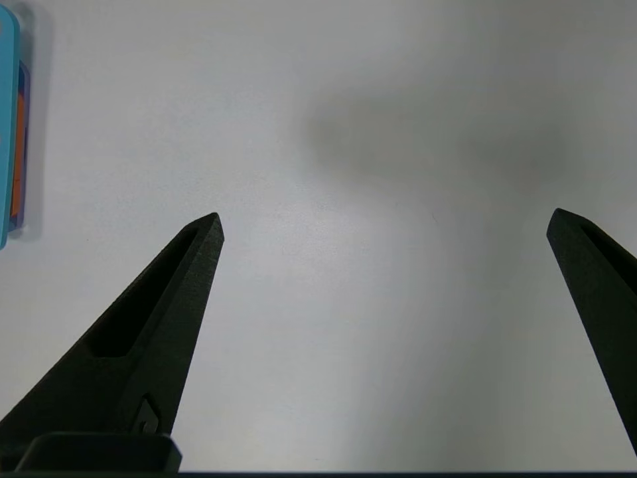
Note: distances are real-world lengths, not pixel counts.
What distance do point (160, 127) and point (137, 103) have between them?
0.59 inches

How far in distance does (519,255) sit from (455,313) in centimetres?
4.6

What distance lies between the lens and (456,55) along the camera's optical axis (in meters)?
0.198

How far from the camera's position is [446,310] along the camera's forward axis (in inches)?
9.03

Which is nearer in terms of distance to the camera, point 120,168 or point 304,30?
point 304,30

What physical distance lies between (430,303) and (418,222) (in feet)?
0.147

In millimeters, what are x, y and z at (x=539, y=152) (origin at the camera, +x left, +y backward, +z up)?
(-109, -205, 43)

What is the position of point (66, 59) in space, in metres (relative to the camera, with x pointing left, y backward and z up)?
(0.119, -0.215, 0.085)

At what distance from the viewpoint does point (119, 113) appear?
0.220 m

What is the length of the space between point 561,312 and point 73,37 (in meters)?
0.280

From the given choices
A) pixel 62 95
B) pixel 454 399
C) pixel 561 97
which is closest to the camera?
pixel 561 97

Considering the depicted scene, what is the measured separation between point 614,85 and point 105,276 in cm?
27.6

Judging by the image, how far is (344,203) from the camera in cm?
22.0

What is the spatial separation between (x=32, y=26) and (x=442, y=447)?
12.07 inches

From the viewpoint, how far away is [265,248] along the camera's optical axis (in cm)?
23.0

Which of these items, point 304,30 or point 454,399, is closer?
point 304,30

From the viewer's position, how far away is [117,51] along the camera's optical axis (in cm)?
21.2

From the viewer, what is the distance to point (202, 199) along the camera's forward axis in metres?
0.227

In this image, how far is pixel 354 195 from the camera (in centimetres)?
21.9

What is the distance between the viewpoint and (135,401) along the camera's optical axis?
7.6 cm

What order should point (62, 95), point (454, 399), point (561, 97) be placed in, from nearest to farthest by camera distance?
point (561, 97), point (62, 95), point (454, 399)

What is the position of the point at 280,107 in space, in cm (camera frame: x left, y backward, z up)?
(1.8, -21.1, 6.3)

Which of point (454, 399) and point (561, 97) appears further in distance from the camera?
point (454, 399)
